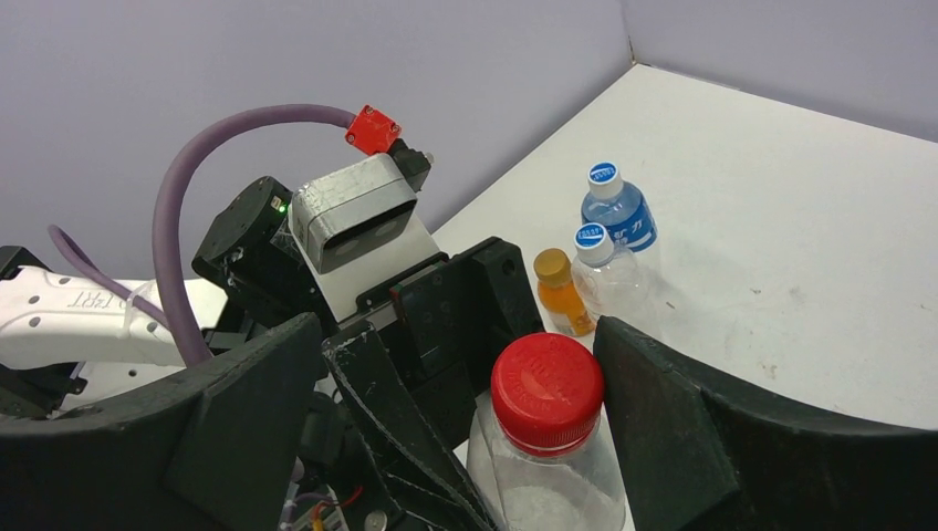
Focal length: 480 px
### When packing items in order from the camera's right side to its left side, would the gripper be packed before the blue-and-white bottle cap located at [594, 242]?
no

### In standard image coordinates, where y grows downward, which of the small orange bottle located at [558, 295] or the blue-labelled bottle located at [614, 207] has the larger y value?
the small orange bottle

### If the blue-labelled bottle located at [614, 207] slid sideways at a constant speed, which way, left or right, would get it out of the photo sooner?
right

